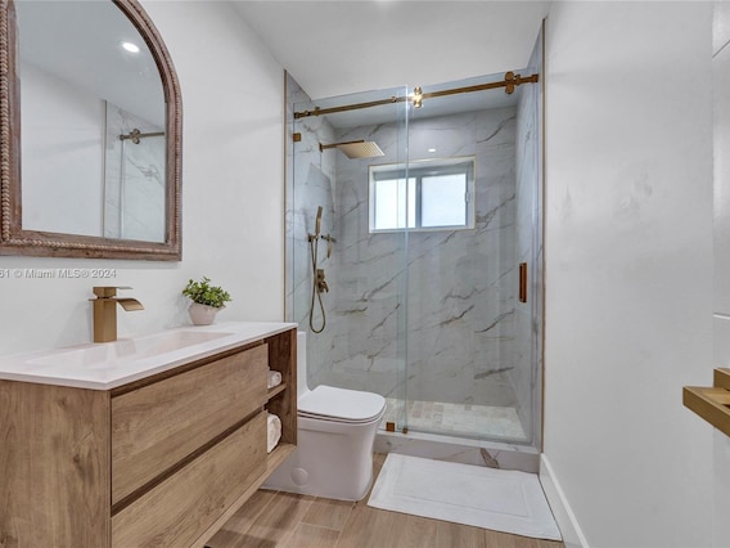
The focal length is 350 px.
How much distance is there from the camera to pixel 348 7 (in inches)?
72.0

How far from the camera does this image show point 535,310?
2.19 metres

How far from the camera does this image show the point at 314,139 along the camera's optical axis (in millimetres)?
2755

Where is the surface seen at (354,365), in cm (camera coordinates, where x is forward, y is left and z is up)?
(292, 9, -76)

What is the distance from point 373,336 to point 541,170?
1705mm

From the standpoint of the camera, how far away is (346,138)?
291cm

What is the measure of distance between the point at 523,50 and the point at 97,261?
2521 mm

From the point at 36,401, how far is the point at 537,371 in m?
2.23

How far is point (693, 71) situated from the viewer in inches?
29.4

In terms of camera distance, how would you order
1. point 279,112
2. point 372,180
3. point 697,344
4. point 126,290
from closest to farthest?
point 697,344
point 126,290
point 279,112
point 372,180

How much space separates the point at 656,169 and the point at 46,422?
1.53 meters

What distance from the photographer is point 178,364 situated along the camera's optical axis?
926 mm

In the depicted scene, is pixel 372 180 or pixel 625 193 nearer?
pixel 625 193

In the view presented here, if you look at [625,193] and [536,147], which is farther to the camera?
[536,147]

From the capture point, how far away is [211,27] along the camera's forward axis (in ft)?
5.57

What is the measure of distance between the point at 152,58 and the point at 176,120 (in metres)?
0.23

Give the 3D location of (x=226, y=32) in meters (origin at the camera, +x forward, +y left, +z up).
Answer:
(1.81, 0.71, 1.23)

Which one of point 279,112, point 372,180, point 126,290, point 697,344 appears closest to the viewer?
point 697,344

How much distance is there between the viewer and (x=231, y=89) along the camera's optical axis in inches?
72.8

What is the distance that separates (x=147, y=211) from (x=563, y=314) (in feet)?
6.01

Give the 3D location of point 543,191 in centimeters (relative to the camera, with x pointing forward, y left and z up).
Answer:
(204, -102, 48)

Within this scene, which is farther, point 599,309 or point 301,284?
point 301,284

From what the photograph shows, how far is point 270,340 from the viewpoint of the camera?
1.72 m
